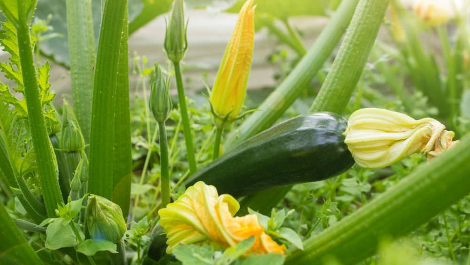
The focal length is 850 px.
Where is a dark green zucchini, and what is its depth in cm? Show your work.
Pixel: (282, 156)
Edges: (186, 186), (344, 138)
Size in the image = sqrt((344 - 186)^2 + (186 - 138)^2) = 165 px
Real size: about 14.5 cm
Distance = focal length * real size / size in the image = 850 * 14.5 / 165 = 74.7 cm
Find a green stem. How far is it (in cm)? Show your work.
Pixel: (37, 121)
Edges: (19, 4), (54, 215)
Size in the image = sqrt((54 - 19)^2 + (215 - 4)^2) = 214 px
Real size: about 17.1 cm
Distance = focal length * real size / size in the image = 850 * 17.1 / 214 = 67.9 cm
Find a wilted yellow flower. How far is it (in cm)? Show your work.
Pixel: (212, 221)
Edges: (160, 209), (283, 246)
Size in the image = sqrt((283 - 160)^2 + (246 - 209)^2) = 128 px
Real size: about 9.9 cm
Distance = focal length * real size / size in the image = 850 * 9.9 / 128 = 65.7 cm
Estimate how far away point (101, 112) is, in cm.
72.5
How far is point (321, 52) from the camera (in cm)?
92.9
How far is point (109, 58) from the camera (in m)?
0.707
